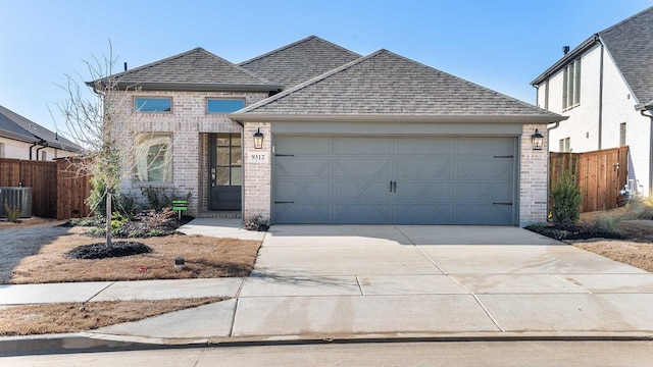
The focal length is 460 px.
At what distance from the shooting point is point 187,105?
1381cm

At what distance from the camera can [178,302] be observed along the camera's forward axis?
5.54 m

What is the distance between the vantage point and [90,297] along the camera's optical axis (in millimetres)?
5773

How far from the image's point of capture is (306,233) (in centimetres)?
1073

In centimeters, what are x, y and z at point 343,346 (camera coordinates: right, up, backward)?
(17, -161, -451)

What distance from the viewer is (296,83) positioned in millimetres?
15906

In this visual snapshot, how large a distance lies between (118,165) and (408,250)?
5.65 meters

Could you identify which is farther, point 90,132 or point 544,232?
point 544,232

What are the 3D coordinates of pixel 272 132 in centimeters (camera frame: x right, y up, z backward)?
(-137, 132, -1172)

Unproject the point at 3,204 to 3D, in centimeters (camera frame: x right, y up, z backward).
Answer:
(-962, -62, -1360)

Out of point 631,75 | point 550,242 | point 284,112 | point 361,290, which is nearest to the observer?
point 361,290

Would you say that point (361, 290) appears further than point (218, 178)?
No

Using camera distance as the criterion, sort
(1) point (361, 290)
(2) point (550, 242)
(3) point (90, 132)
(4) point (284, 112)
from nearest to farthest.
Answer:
(1) point (361, 290), (3) point (90, 132), (2) point (550, 242), (4) point (284, 112)

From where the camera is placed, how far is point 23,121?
25.3m

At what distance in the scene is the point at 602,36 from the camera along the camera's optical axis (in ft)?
59.0

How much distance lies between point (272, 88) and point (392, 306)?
977 centimetres

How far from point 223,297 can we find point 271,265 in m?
1.86

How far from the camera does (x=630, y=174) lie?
1503 centimetres

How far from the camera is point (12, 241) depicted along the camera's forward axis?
9664mm

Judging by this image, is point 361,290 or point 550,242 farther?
point 550,242

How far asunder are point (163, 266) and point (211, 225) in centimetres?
496

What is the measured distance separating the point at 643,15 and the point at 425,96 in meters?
13.0

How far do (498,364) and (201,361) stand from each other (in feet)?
8.81
